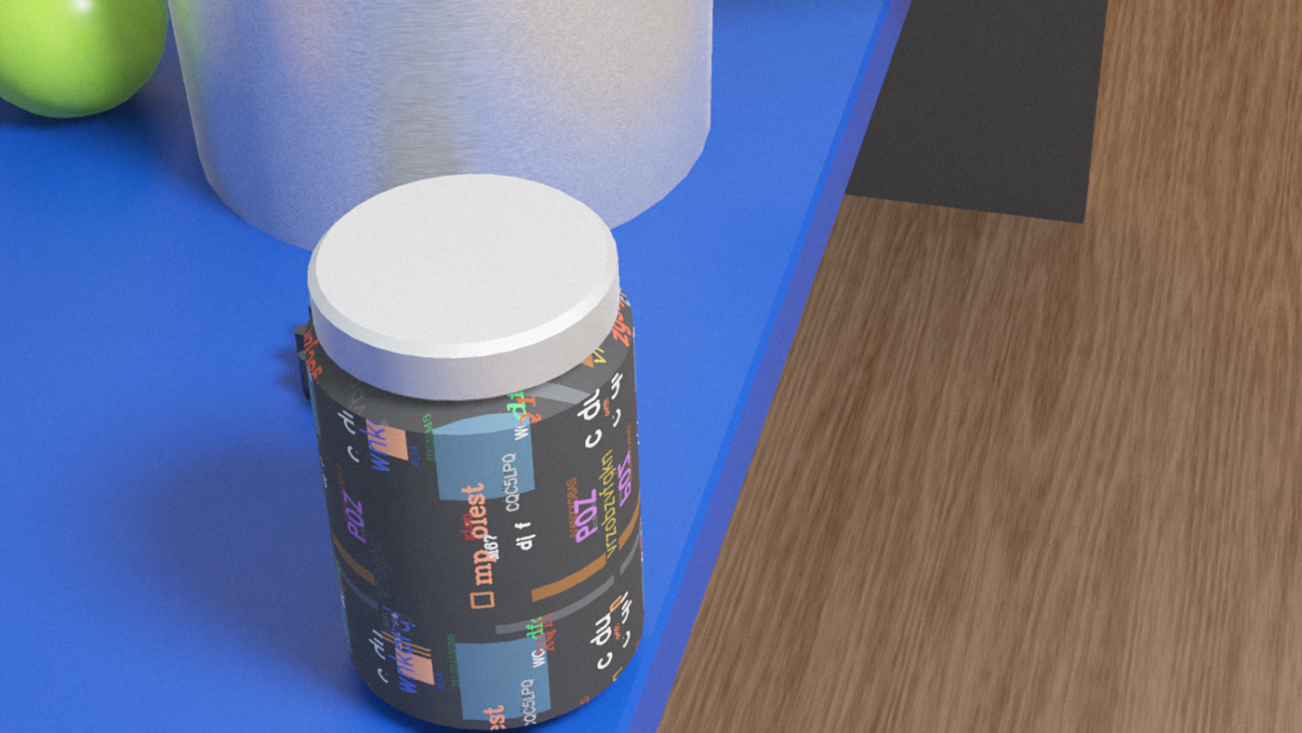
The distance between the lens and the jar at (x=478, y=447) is 494 mm.
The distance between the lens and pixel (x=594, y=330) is 498 mm.
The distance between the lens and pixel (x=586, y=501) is 516 mm.
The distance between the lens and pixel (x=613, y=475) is 521 mm.
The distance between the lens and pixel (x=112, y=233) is 719 mm.
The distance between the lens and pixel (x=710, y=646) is 1821 mm.
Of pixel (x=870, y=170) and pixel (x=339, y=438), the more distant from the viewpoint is pixel (x=870, y=170).
